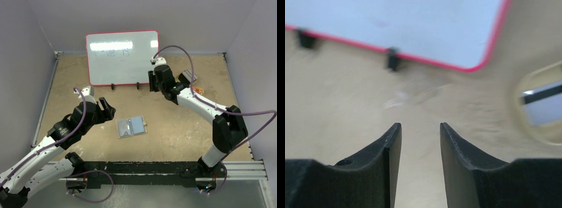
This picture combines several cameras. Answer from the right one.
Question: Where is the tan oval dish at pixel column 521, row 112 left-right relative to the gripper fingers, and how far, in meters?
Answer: Right 0.152m

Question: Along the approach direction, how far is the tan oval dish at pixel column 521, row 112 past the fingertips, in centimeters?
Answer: ~9.0cm

